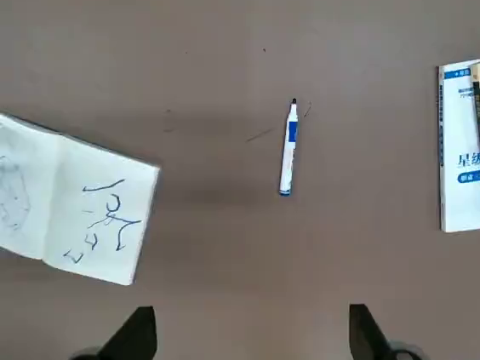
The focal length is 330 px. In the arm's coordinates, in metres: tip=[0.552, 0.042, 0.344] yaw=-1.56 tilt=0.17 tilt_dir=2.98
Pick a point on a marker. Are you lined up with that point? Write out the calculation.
Marker: at (288, 151)
Where the gripper would land: (274, 163)
Error right in the image ~ 0.019 m
Error up in the image ~ 0.019 m
Image right, in the arm's axes = (cos(yaw), sin(yaw)) = (cos(-1.56), sin(-1.56)) = (0.011, -1.000)
Image up, in the arm's axes = (-sin(yaw), cos(yaw)) = (1.000, 0.011)
Move = error right * image right + error up * image up = 0.019 * (0.011, -1.000) + 0.019 * (1.000, 0.011) = (0.019, -0.019) m
Goal = tip + move = (0.552, 0.042) + (0.019, -0.019) = (0.571, 0.023) m
Distance to move = sqrt(0.019**2 + (-0.019)**2) = 0.027 m
Lined up (within 0.02 m)? 0.027 >= 0.02, so no
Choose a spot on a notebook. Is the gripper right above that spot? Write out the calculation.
Notebook: at (77, 211)
Where the gripper would land: (274, 163)
Error right in the image ~ -0.302 m
Error up in the image ~ -0.070 m
Image right, in the arm's axes = (cos(yaw), sin(yaw)) = (cos(-1.56), sin(-1.56)) = (0.011, -1.000)
Image up, in the arm's axes = (-sin(yaw), cos(yaw)) = (1.000, 0.011)
Move = error right * image right + error up * image up = -0.302 * (0.011, -1.000) + (-0.070) * (1.000, 0.011) = (-0.073, 0.301) m
Goal = tip + move = (0.552, 0.042) + (-0.073, 0.301) = (0.479, 0.343) m
Distance to move = sqrt((-0.073)**2 + 0.301**2) = 0.310 m
Lined up (within 0.02 m)? 0.310 >= 0.02, so no
